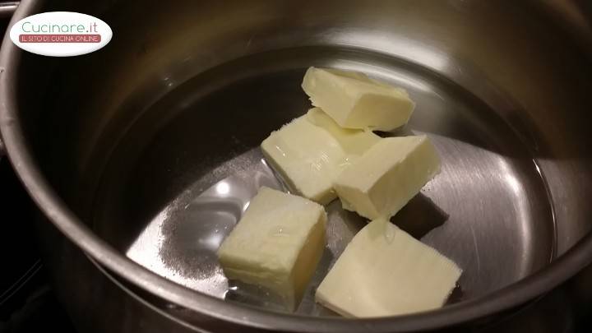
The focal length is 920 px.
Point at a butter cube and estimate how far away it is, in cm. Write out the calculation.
Location: (387, 275)
Opposite edges: (321, 282), (460, 269)
Span in pixels = √((460 − 321)² + (282 − 269)²) = 140 px
Physical span ≈ 4.6 cm
Depth = focal length × physical span / span in pixels = 920 × 4.6 / 140 = 30.2 cm
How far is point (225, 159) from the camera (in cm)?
36.6
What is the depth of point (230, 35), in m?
0.405
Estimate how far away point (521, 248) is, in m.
0.348
